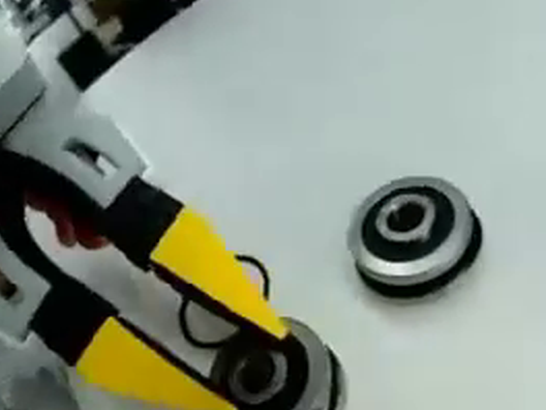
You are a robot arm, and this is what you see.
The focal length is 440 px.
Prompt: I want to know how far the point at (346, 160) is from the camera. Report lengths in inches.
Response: 7.8

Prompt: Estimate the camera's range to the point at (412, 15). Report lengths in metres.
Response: 0.270

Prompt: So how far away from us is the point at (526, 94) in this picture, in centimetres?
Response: 17.3

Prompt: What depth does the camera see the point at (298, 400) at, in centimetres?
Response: 11.3

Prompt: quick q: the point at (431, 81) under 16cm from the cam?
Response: no

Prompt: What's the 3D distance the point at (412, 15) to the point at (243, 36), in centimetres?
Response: 16.7

